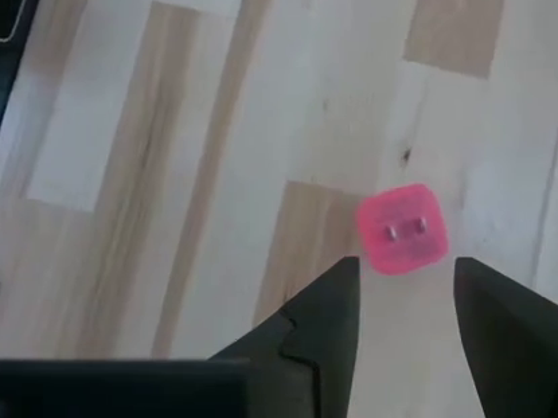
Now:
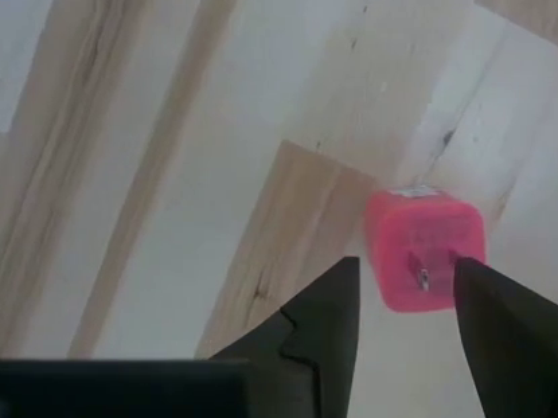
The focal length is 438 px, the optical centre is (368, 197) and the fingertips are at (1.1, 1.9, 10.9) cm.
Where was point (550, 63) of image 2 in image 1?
[468, 89]
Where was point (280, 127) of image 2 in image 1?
[284, 173]
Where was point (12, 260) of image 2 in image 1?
[99, 310]
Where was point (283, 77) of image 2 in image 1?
[280, 137]
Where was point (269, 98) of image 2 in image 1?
[273, 153]
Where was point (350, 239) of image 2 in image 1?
[350, 247]
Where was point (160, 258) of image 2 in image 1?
[208, 290]
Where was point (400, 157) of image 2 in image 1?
[375, 177]
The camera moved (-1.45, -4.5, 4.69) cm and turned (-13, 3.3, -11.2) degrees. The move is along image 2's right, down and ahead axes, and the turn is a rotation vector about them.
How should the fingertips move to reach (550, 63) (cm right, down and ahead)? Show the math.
In image 1: (468, 89)
Lens distortion: small
Corrected for the turn = (468, 89) rotated by (13, -3.3, 11.2) degrees = (479, 0)
Parallax in x = 479 - 550 = -71 px
Pixels from centre = 479 - 368 = 111 px
Depth = (focal length · move right - pixels from centre · move ahead) / parallax = (438 · (-1.45) - 111 · 4.69) / (-71) = (-635.1 - 520.59) / (-71) = -1155.69 / (-71) = 16.3 cm
Right of the camera = (x - centre x) · depth / focal length = (550 - 368) · 16.3 / 438 = 6.8 cm
Down from the camera = (y - centre y) · depth / focal length = (63 - 197) · 16.3 / 438 = -5.0 cm
Offset = (right, down, depth) - fingertips = (6.8, -5.0, 16.3) - (1.1, 1.9, 10.9) = (5.7, -6.9, 5.4) cm
Between the fingers? no
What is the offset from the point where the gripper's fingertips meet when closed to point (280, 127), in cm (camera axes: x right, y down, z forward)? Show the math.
In image 1: (284, 173)
Lens distortion: small
Corrected for the turn = (284, 173) rotated by (13, -3.3, 11.2) degrees = (270, 50)
Parallax in y = 50 - 127 = -77 px
Pixels from centre = 50 - 197 = -147 px
Depth = (focal length · move down - pixels from centre · move ahead) / parallax = (438 · (-4.5) - (-147) · 4.69) / (-77) = (-1971 - (-689.43)) / (-77) = -1281.57 / (-77) = 16.6 cm
Right of the camera = (x - centre x) · depth / focal length = (280 - 368) · 16.6 / 438 = -3.3 cm
Down from the camera = (y - centre y) · depth / focal length = (127 - 197) · 16.6 / 438 = -2.7 cm
Offset = (right, down, depth) - fingertips = (-3.3, -2.7, 16.6) - (1.1, 1.9, 10.9) = (-4.4, -4.6, 5.7) cm
Between the fingers? no
